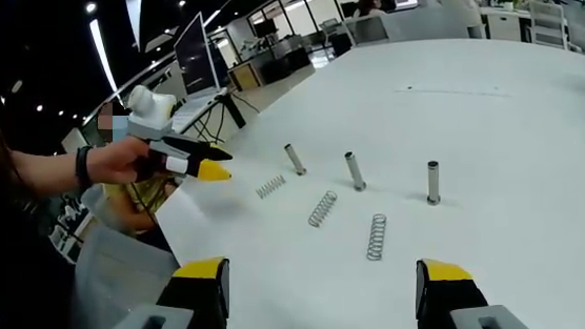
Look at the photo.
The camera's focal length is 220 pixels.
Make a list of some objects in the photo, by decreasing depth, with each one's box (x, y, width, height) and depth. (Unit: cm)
- black computer monitor: [254, 20, 24, 18], 440.5 cm
- white chair: [344, 15, 44, 30], 180.2 cm
- black computer monitor: [175, 13, 45, 82], 53.9 cm
- metal spring: [256, 174, 30, 25], 38.5 cm
- metal spring: [308, 191, 30, 37], 30.1 cm
- metal cylinder pin: [345, 151, 21, 40], 29.5 cm
- metal cylinder pin: [427, 161, 14, 44], 23.2 cm
- metal spring: [366, 213, 21, 48], 22.1 cm

